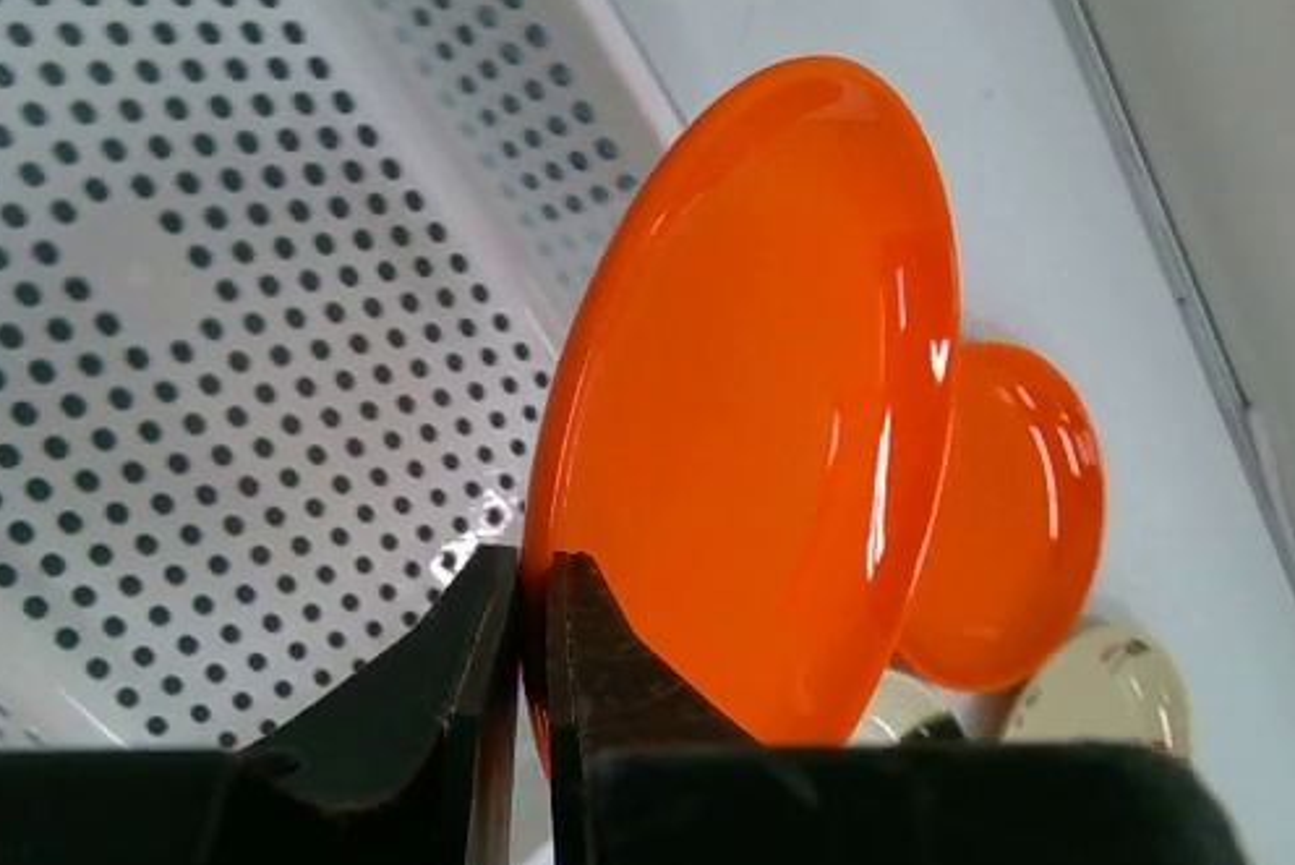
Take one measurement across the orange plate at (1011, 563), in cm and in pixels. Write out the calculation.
Physical size ≈ 14.8 cm
Edge pixels: (980, 690), (1048, 363)
Size in pixels = √((1048 − 980)² + (690 − 363)²) = 334 px
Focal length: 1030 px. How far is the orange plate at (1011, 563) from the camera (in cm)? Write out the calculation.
Distance from the camera = focal length × physical size ÷ size in pixels = 1030 × 14.8 ÷ 334 = 45.6 cm
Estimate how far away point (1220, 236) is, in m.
0.52
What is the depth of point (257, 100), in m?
0.30
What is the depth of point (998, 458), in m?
0.45
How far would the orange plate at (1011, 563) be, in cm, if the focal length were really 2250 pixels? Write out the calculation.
Distance from the camera = focal length × physical size ÷ size in pixels = 2250 × 14.8 ÷ 334 = 99.7 cm
